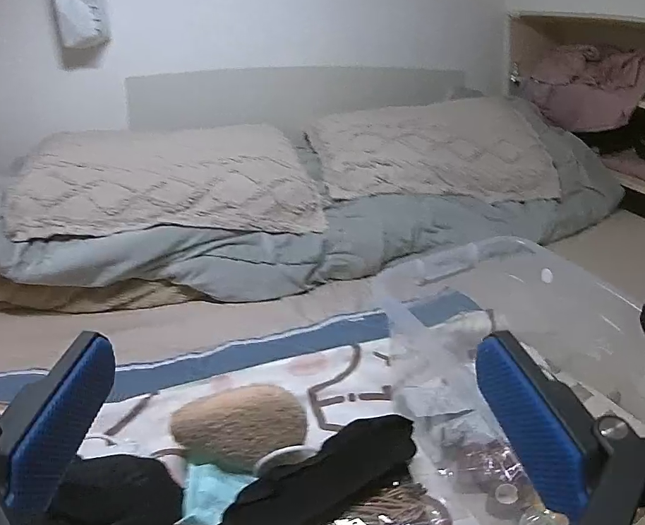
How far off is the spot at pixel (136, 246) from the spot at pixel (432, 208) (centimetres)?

Best guess: 65.4 cm.

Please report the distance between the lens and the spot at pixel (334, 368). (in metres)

Depth: 0.635 m.

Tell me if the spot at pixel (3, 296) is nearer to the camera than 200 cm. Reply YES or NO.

YES

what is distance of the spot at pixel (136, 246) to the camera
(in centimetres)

I'd estimate 76.4 cm.

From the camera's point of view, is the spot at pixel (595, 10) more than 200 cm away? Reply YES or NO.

NO

